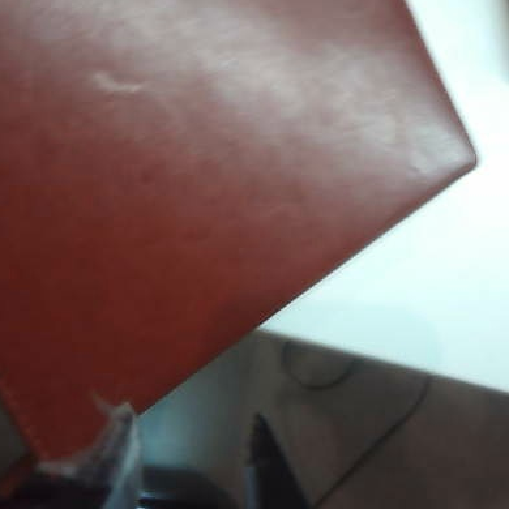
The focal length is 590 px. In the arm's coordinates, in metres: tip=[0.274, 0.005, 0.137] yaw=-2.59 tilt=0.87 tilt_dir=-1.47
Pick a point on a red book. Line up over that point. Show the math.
Red book: pixel (136, 144)
Going straight down, the gripper lands at: (72, 395)
Gap right in the picture ≈ 0.011 m
Gap up in the picture ≈ 0.078 m
Picture right, in the arm's axes = (cos(yaw), sin(yaw)) = (cos(-2.59), sin(-2.59)) = (-0.852, -0.524)
Picture up, in the arm's axes = (-sin(yaw), cos(yaw)) = (0.524, -0.852)
Move = gap right · picture right + gap up · picture up = 0.011 · (-0.852, -0.524) + 0.078 · (0.524, -0.852) = (0.032, -0.072) m
Target = tip + move = (0.274, 0.005) + (0.032, -0.072) = (0.306, -0.067) m
Distance to move = √(0.032² + (-0.072)²) = 0.079 m
Lined up before the move (within 0.02 m)? 0.079 ≥ 0.02, so no
